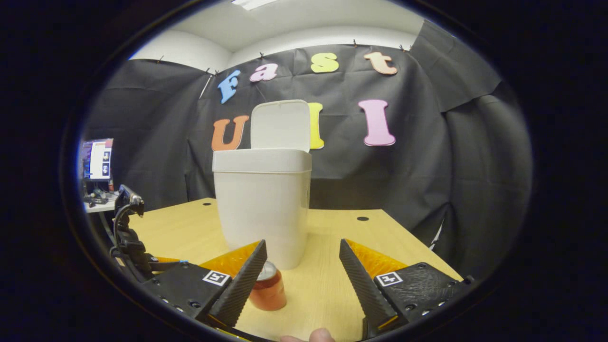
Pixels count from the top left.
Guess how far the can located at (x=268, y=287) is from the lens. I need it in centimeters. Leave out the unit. 14.2
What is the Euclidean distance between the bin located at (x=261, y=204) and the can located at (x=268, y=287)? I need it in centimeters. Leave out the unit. 16.8
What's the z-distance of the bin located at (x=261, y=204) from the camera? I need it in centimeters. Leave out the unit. 26.8
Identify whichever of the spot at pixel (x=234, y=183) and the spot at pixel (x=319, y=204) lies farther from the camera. spot at pixel (x=319, y=204)
